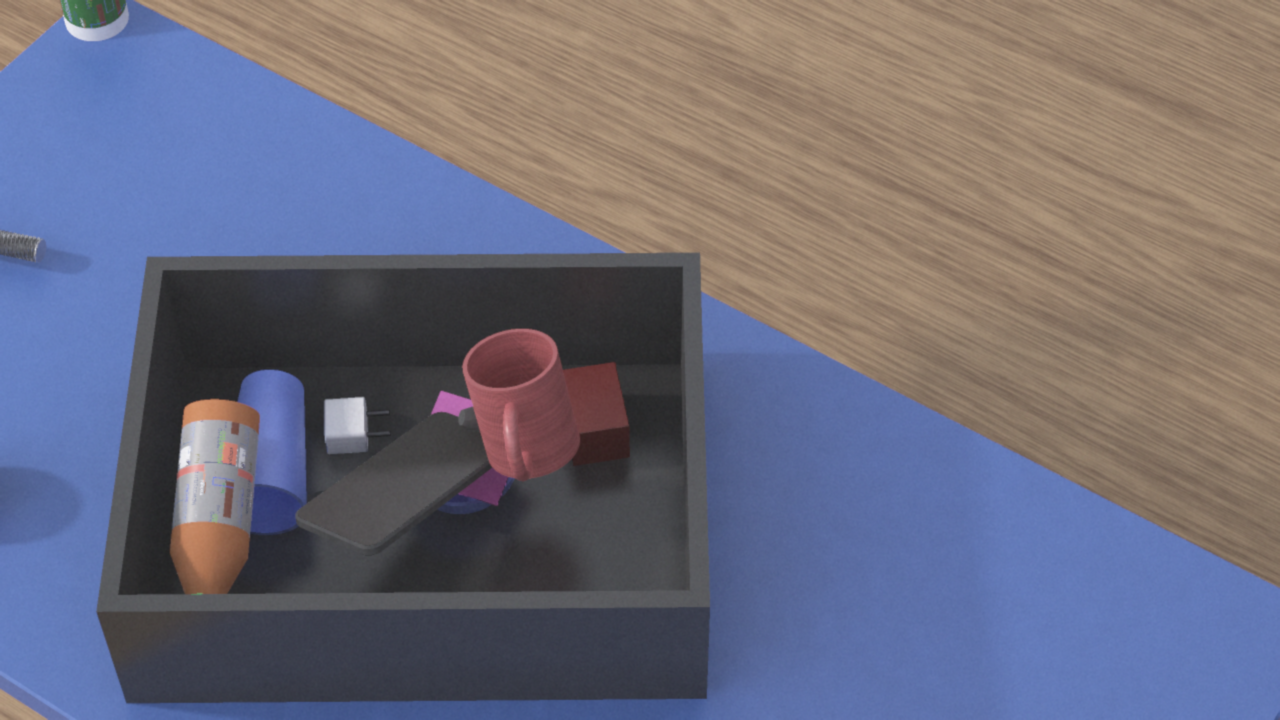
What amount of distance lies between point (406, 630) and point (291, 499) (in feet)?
0.657

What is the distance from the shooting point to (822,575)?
71.32 inches

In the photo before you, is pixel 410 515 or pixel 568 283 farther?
pixel 568 283

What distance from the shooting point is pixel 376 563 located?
1.815m

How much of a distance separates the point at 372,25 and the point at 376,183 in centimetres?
109.6

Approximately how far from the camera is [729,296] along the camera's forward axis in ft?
9.308

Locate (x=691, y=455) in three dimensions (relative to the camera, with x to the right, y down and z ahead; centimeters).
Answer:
(3.5, 6.5, 172.9)

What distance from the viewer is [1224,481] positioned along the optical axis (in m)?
2.684

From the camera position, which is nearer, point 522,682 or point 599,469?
point 522,682

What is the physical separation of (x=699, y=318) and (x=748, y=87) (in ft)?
4.160

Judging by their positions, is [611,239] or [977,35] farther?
[977,35]

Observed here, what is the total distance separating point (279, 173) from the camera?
204.4 cm

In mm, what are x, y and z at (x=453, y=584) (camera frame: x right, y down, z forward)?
(-132, 159, 1804)

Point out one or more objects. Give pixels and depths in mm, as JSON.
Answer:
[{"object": "charger", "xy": [349, 425], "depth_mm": 1858}, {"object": "cup", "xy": [277, 450], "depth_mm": 1801}]

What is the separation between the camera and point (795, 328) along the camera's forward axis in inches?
110.61

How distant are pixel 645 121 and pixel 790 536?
1240mm

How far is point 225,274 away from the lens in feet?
6.014

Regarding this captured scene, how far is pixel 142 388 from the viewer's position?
176.4 centimetres
